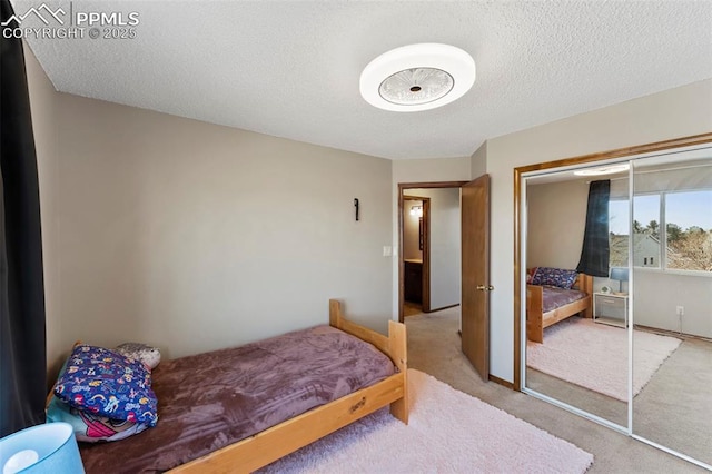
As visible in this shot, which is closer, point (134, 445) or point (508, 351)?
point (134, 445)

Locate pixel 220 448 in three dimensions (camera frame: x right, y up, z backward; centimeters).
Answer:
(-65, -102, -144)

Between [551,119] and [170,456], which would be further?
[551,119]

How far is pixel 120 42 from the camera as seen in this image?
4.67ft

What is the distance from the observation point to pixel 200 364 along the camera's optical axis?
2.09 meters

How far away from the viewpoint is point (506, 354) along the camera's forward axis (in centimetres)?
278

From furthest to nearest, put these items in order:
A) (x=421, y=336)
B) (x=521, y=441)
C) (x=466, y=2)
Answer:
(x=421, y=336) > (x=521, y=441) > (x=466, y=2)

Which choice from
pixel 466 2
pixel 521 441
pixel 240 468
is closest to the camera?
pixel 466 2

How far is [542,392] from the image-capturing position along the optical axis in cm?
264

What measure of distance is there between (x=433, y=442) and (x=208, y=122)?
290 centimetres

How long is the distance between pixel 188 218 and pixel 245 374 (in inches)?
49.7

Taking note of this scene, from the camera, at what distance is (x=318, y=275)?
308 cm

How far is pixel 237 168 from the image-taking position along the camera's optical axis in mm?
2576

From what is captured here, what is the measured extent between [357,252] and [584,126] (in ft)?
7.50

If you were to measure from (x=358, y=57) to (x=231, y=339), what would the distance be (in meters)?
2.31

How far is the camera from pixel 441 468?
178 cm

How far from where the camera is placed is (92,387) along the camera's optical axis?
132cm

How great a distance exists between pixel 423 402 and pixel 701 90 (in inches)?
110

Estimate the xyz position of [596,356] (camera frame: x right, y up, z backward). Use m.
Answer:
(2.21, -1.10, -2.74)

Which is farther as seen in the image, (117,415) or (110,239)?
(110,239)

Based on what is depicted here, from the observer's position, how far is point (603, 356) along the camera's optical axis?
2674 millimetres

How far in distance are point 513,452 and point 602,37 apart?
236 centimetres

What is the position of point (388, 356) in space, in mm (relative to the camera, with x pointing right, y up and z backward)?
(253, -921, -2305)
